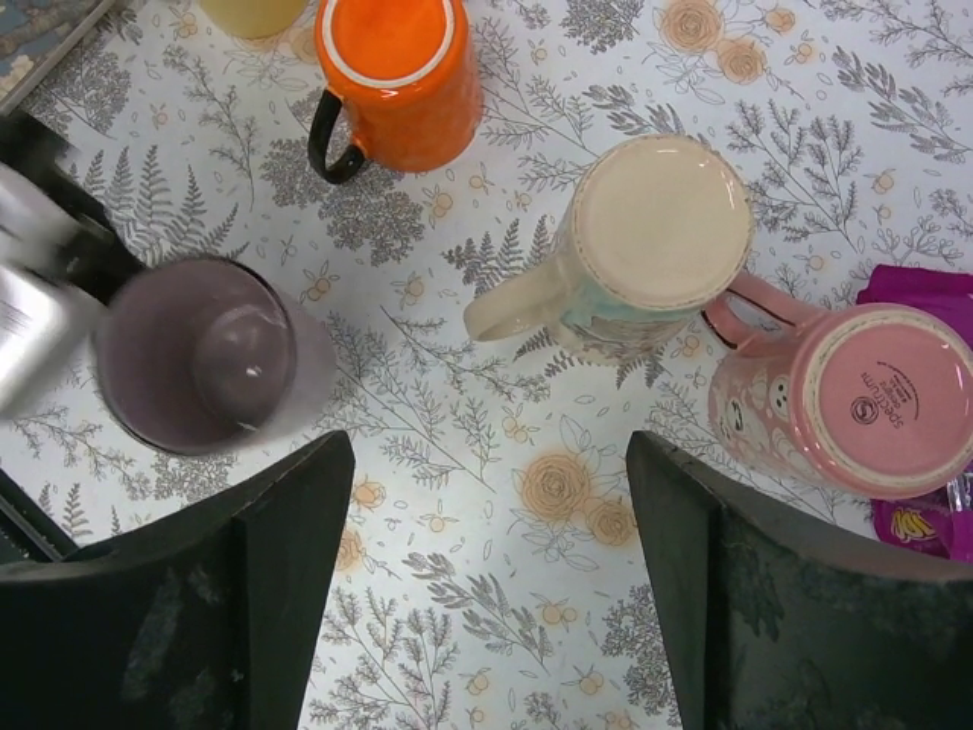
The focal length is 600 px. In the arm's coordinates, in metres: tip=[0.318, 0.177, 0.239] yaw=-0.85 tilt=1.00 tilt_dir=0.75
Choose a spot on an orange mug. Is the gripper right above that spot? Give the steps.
Orange mug: pixel (397, 60)
Going straight down, the gripper lands at: (507, 450)
Gap right in the image ≈ -0.053 m
Gap up in the image ≈ 0.201 m
Image right, in the arm's axes = (cos(yaw), sin(yaw)) = (cos(-0.85), sin(-0.85)) = (0.660, -0.751)
Image up, in the arm's axes = (-sin(yaw), cos(yaw)) = (0.751, 0.660)
Move = gap right * image right + gap up * image up = -0.053 * (0.660, -0.751) + 0.201 * (0.751, 0.660) = (0.116, 0.172) m
New position = tip + move = (0.318, 0.177) + (0.116, 0.172) = (0.434, 0.349) m
Length of the move = sqrt(0.116^2 + 0.172^2) = 0.207 m
Lined up (within 0.02 m)? 0.207 >= 0.02, so no
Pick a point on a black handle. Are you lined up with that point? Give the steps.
Black handle: pixel (345, 168)
Going straight down, the gripper lands at: (507, 450)
Gap right in the image ≈ -0.099 m
Gap up in the image ≈ 0.176 m
Image right, in the arm's axes = (cos(yaw), sin(yaw)) = (cos(-0.85), sin(-0.85)) = (0.660, -0.751)
Image up, in the arm's axes = (-sin(yaw), cos(yaw)) = (0.751, 0.660)
Move = gap right * image right + gap up * image up = -0.099 * (0.660, -0.751) + 0.176 * (0.751, 0.660) = (0.067, 0.191) m
New position = tip + move = (0.318, 0.177) + (0.067, 0.191) = (0.385, 0.368) m
Length of the move = sqrt(0.067^2 + 0.191^2) = 0.202 m
Lined up (within 0.02 m)? 0.202 >= 0.02, so no
